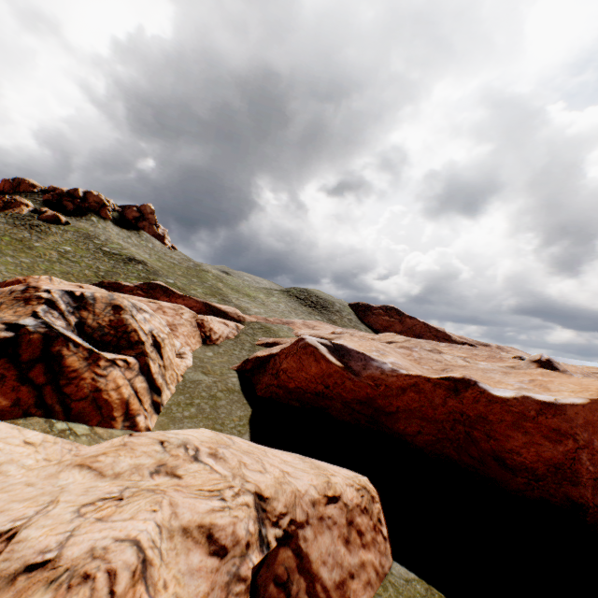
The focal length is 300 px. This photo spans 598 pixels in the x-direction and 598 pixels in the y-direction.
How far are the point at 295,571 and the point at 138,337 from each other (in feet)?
47.3

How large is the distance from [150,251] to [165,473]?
57386mm

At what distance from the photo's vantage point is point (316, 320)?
55.8 meters

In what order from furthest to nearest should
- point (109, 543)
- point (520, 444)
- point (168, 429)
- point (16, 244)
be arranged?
point (16, 244) → point (520, 444) → point (168, 429) → point (109, 543)

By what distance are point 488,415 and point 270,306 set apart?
39.5 meters

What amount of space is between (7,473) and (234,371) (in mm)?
17199

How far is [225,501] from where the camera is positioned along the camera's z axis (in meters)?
9.64

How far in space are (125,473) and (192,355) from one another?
56.7 feet

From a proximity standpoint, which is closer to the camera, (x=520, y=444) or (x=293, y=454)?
(x=293, y=454)

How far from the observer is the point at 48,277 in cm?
2472

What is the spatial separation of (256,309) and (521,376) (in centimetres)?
3398

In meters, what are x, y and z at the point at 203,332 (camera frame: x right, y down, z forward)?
(-9.75, 3.38, 30.44)

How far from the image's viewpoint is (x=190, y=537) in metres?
8.13

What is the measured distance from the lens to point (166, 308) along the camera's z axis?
2925 centimetres

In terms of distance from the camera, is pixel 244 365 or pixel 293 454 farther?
pixel 244 365

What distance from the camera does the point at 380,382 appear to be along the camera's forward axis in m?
20.3

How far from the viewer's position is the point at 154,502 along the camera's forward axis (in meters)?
8.50

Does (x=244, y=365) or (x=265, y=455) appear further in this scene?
(x=244, y=365)

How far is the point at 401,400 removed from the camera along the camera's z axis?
20.2 meters

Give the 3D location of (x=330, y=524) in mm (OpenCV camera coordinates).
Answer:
(1232, 8879, 11766)

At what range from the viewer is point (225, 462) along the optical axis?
11719mm

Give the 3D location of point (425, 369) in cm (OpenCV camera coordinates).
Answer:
(1061, 591, 2505)

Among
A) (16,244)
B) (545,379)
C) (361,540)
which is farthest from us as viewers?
(16,244)
